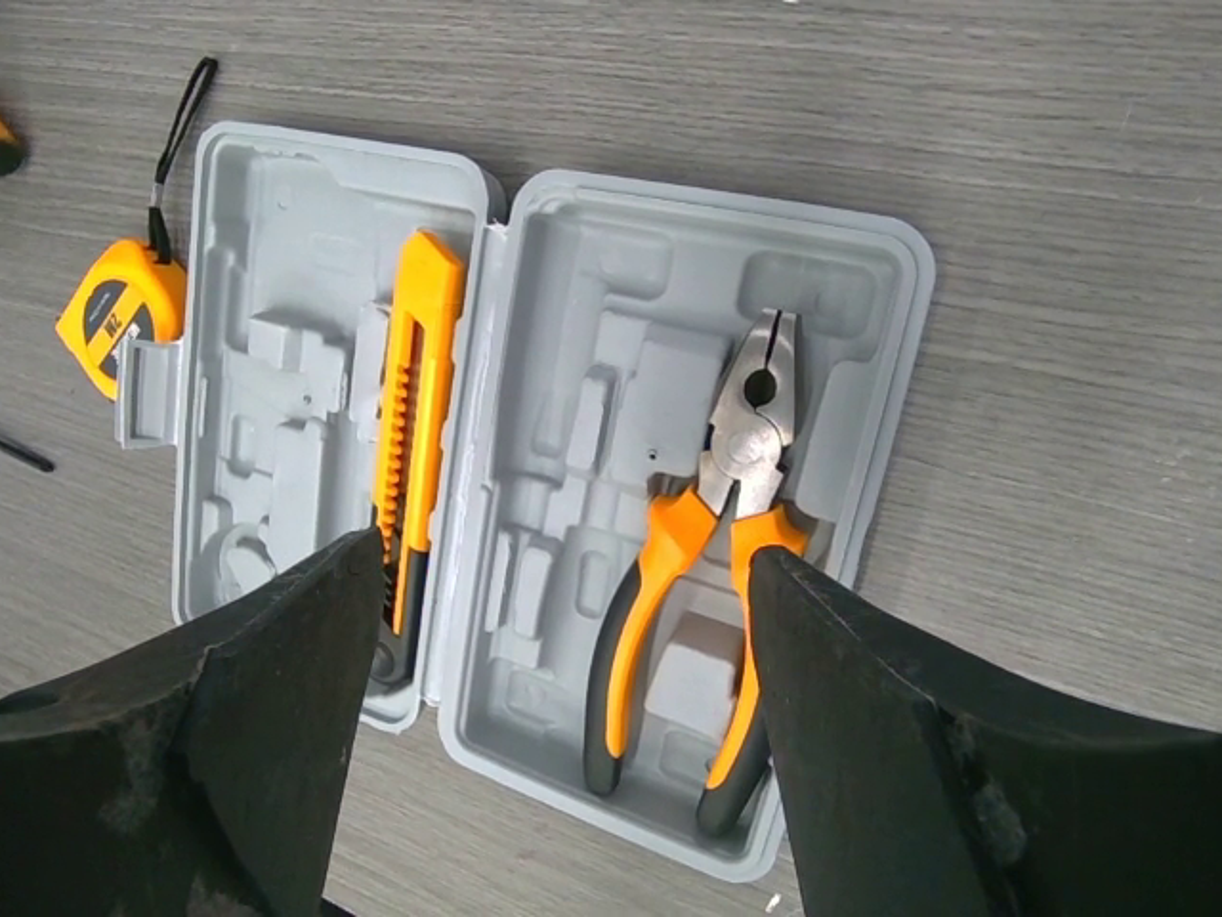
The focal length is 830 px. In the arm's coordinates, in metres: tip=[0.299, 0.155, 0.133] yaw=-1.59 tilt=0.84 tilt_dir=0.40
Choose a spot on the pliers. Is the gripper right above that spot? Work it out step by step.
Pliers: pixel (734, 486)
Spot straight below the gripper: (709, 477)
Gap right in the picture ~ 0.007 m
Gap up in the picture ~ -0.003 m
Picture right, in the arm's axes = (cos(yaw), sin(yaw)) = (cos(-1.59), sin(-1.59)) = (-0.019, -1.000)
Picture up, in the arm's axes = (-sin(yaw), cos(yaw)) = (1.000, -0.019)
Move = gap right * picture right + gap up * picture up = 0.007 * (-0.019, -1.000) + (-0.003) * (1.000, -0.019) = (-0.003, -0.007) m
Goal = tip + move = (0.299, 0.155) + (-0.003, -0.007) = (0.296, 0.148) m
Length of the move = sqrt((-0.003)**2 + (-0.007)**2) = 0.008 m
Lined up (within 0.02 m)? 0.008 < 0.02, so yes
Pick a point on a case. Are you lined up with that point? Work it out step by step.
Case: pixel (627, 272)
Spot straight below the gripper: (709, 477)
Gap right in the picture ~ -0.030 m
Gap up in the picture ~ 0.060 m
Picture right, in the arm's axes = (cos(yaw), sin(yaw)) = (cos(-1.59), sin(-1.59)) = (-0.019, -1.000)
Picture up, in the arm's axes = (-sin(yaw), cos(yaw)) = (1.000, -0.019)
Move = gap right * picture right + gap up * picture up = -0.030 * (-0.019, -1.000) + 0.060 * (1.000, -0.019) = (0.061, 0.029) m
Goal = tip + move = (0.299, 0.155) + (0.061, 0.029) = (0.360, 0.184) m
Length of the move = sqrt(0.061**2 + 0.029**2) = 0.068 m
Lined up (within 0.02 m)? 0.068 >= 0.02, so no
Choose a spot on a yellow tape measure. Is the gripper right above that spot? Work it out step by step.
Yellow tape measure: pixel (126, 304)
Spot straight below the gripper: (709, 477)
Gap right in the picture ~ -0.236 m
Gap up in the picture ~ 0.052 m
Picture right, in the arm's axes = (cos(yaw), sin(yaw)) = (cos(-1.59), sin(-1.59)) = (-0.019, -1.000)
Picture up, in the arm's axes = (-sin(yaw), cos(yaw)) = (1.000, -0.019)
Move = gap right * picture right + gap up * picture up = -0.236 * (-0.019, -1.000) + 0.052 * (1.000, -0.019) = (0.056, 0.235) m
Goal = tip + move = (0.299, 0.155) + (0.056, 0.235) = (0.355, 0.390) m
Length of the move = sqrt(0.056**2 + 0.235**2) = 0.242 m
Lined up (within 0.02 m)? 0.242 >= 0.02, so no
